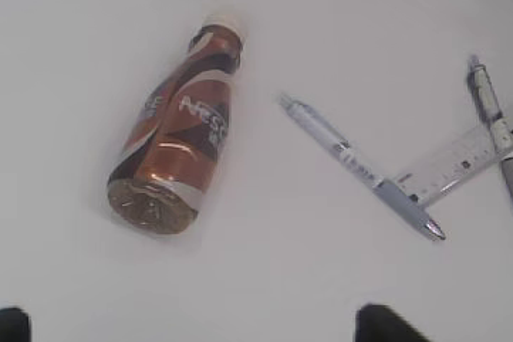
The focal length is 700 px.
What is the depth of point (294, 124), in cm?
50.2
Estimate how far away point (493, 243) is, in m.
0.49
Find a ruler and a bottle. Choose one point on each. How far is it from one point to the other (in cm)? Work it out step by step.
Ruler: at (432, 178), depth ≈ 49.8 cm
Bottle: at (158, 185), depth ≈ 39.6 cm
Difference in the image plane ≈ 19.2 cm
Depth difference = 49.8 - 39.6 = 10.2 cm
Total distance = sqrt(difference in the image plane^2 + depth difference^2) = sqrt(19.2^2 + 10.2^2) = 21.7 cm
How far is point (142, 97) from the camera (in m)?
0.49
